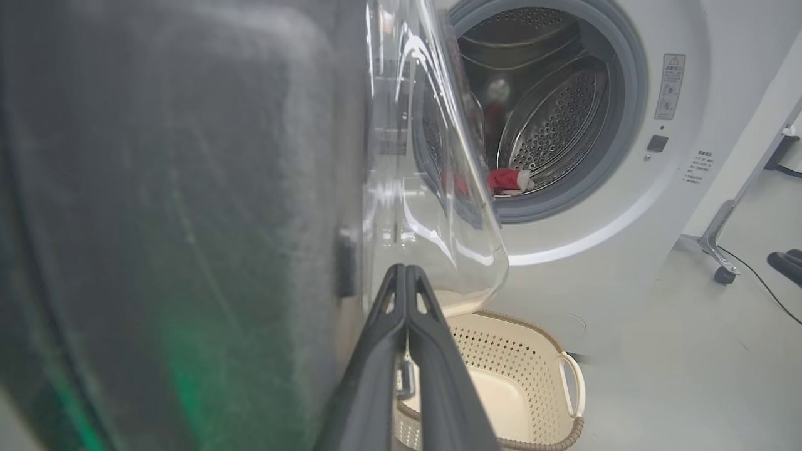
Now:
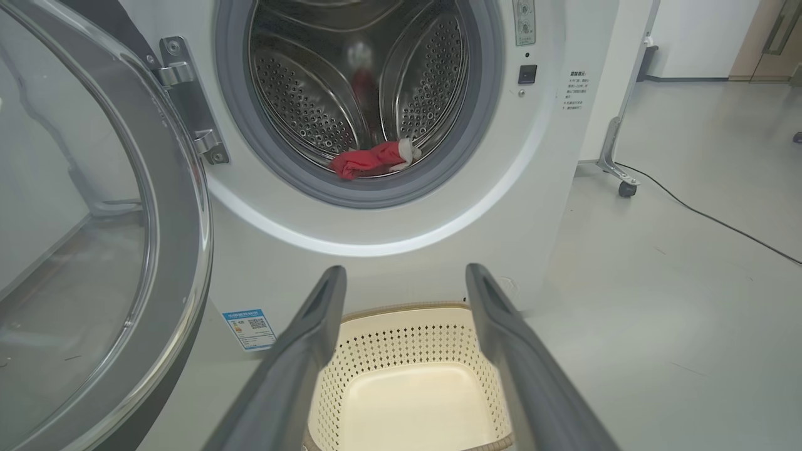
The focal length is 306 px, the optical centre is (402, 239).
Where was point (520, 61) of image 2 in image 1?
[654, 131]
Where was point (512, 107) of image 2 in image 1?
[635, 167]
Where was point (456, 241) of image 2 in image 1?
[547, 269]
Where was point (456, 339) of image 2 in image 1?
[519, 355]
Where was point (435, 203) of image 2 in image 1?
[538, 231]
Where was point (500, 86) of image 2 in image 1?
[629, 147]
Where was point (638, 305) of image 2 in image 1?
[703, 393]
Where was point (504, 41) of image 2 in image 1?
[644, 112]
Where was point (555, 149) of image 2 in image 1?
[665, 213]
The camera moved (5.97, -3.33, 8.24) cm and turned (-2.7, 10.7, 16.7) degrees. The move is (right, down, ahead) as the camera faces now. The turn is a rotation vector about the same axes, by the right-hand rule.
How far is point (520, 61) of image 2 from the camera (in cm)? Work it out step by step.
Match in image 1: (654, 131)
Lens distortion: too large to triangulate
Depth: about 35.7 cm
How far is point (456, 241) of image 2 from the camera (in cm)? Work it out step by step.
Match in image 1: (547, 269)
Lens distortion: small
Corrected for the turn = (547, 269) rotated by (2.7, -10.7, -16.7) degrees = (483, 221)
Parallax in x = 483 - 456 = 27 px
Pixels from centre = 483 - 402 = 81 px
Depth = (focal length * move right - pixels from centre * move ahead) / parallax = (306 * 5.97 - 81 * 8.24) / 27 = (1826.82 - 667.44) / 27 = 1159.38 / 27 = 42.9 cm
